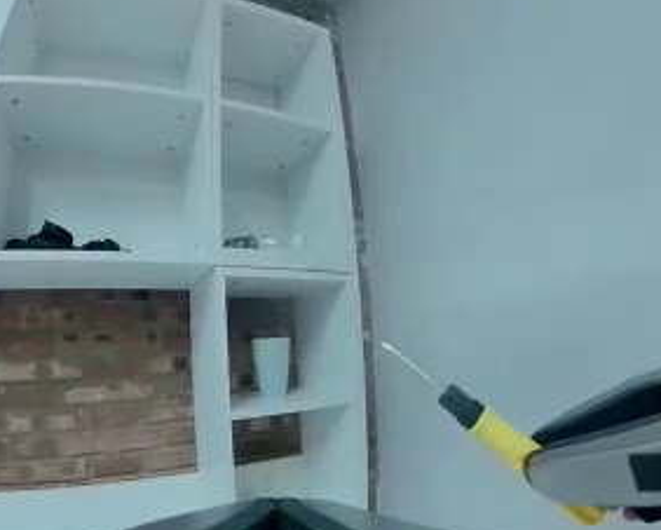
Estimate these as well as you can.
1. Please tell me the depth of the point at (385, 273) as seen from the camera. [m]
approximately 1.138 m
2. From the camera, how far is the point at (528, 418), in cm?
approximately 70.3 cm
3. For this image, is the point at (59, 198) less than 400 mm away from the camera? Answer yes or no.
no
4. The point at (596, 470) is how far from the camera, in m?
approximately 0.122 m
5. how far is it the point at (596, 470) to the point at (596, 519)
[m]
approximately 0.044 m
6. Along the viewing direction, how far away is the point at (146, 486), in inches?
approximately 23.8 in
